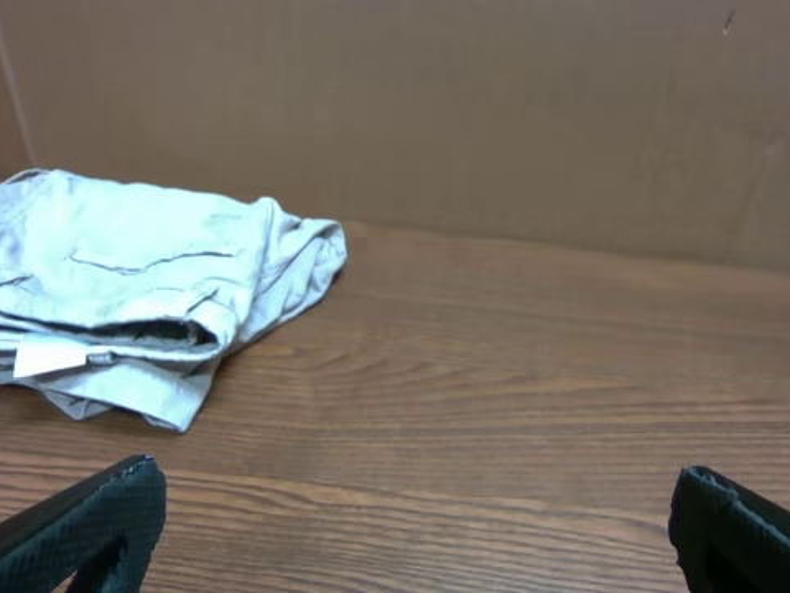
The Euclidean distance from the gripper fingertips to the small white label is 29 centimetres.
